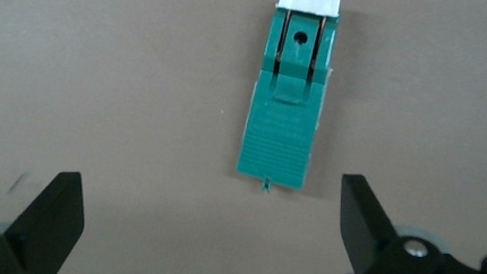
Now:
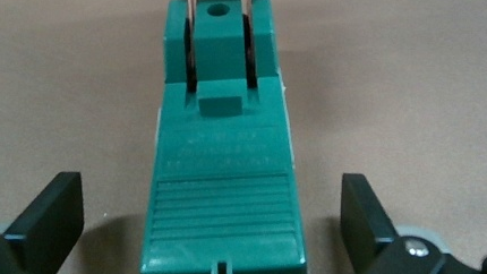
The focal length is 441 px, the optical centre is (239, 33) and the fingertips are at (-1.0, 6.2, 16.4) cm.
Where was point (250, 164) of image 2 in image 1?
[292, 137]
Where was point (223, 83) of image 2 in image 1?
[292, 80]
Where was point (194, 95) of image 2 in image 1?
[275, 81]
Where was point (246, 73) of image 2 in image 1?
[306, 76]
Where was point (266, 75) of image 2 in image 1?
[317, 82]
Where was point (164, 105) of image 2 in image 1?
[258, 84]
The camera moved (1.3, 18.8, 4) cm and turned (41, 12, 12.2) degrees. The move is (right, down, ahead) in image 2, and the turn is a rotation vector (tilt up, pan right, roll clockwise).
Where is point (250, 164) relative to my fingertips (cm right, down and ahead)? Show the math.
Match in image 1: (292, 137)
Lens distortion: small
Without the rotation = (292, 137) rotated by (-41, -12, -12.2) degrees = (282, 621)
Parallax in y = 621 - 164 = 457 px
Pixels from centre = 621 - 33 = 588 px
Depth = (focal length · move down - pixels from centre · move ahead) / parallax = (441 · 18.8 - 588 · 4) / 457 = (8290.8 - 2352) / 457 = 5938.8 / 457 = 13.0 cm
Right of the camera = (x - centre x) · depth / focal length = (250 - 239) · 13.0 / 441 = 0.3 cm
Down from the camera = (y - centre y) · depth / focal length = (164 - 33) · 13.0 / 441 = 3.9 cm
Offset = (right, down, depth) - fingertips = (0.3, 3.9, 13.0) - (-1.0, 6.2, 16.4) = (1.3, -2.3, -3.4) cm
Between the fingers? no
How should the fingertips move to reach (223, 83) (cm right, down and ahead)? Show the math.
Match in image 1: (292, 80)
Lens distortion: small
Without the rotation = (292, 80) rotated by (-41, -12, -12.2) degrees = (256, 493)
Parallax in y = 493 - 83 = 410 px
Pixels from centre = 493 - 33 = 460 px
Depth = (focal length · move down - pixels from centre · move ahead) / parallax = (441 · 18.8 - 460 · 4) / 410 = (8290.8 - 1840) / 410 = 6450.8 / 410 = 15.7 cm
Right of the camera = (x - centre x) · depth / focal length = (223 - 239) · 15.7 / 441 = -0.6 cm
Down from the camera = (y - centre y) · depth / focal length = (83 - 33) · 15.7 / 441 = 1.8 cm
Offset = (right, down, depth) - fingertips = (-0.6, 1.8, 15.7) - (-1.0, 6.2, 16.4) = (0.4, -4.4, -0.7) cm
Between the fingers? no
